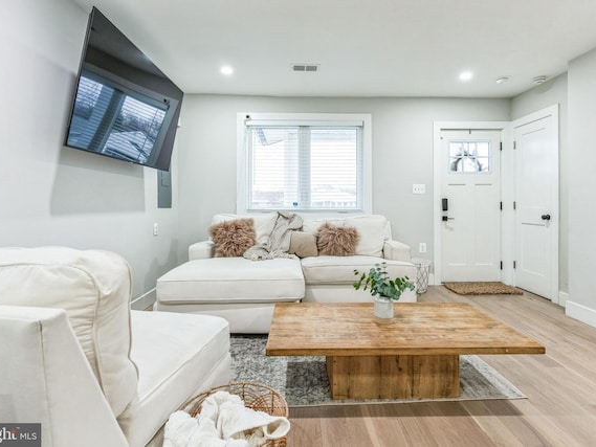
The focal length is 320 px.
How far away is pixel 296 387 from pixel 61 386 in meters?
1.36

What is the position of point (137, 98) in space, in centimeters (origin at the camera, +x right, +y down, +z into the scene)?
(-119, -92, 236)

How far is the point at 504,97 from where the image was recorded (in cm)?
387

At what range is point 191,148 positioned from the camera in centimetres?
385

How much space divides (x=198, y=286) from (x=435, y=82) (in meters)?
3.17

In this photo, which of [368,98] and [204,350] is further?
[368,98]

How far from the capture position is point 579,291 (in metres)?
2.74

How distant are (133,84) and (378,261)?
2427 millimetres

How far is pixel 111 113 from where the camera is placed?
213 cm

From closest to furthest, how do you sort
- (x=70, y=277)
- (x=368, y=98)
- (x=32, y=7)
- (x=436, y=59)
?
(x=70, y=277) < (x=32, y=7) < (x=436, y=59) < (x=368, y=98)

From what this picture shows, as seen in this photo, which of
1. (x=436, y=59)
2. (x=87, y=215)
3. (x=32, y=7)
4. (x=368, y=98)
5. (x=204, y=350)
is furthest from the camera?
(x=368, y=98)

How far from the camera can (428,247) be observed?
3911 mm

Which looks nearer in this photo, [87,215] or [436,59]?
[87,215]

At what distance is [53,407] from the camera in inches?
22.1

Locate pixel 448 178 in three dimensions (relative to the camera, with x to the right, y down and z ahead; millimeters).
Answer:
(1908, -569, 3953)

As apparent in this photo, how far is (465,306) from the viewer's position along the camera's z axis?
6.58 feet

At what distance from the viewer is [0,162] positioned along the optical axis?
1.60 meters

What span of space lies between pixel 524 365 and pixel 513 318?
3.05 feet

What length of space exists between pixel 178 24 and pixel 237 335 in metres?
2.40

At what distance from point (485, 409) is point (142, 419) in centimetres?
152

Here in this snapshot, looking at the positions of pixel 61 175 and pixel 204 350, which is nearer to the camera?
pixel 204 350

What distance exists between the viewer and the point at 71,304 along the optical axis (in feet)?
2.17

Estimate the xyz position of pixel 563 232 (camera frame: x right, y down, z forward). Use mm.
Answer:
(2689, 96, 3151)
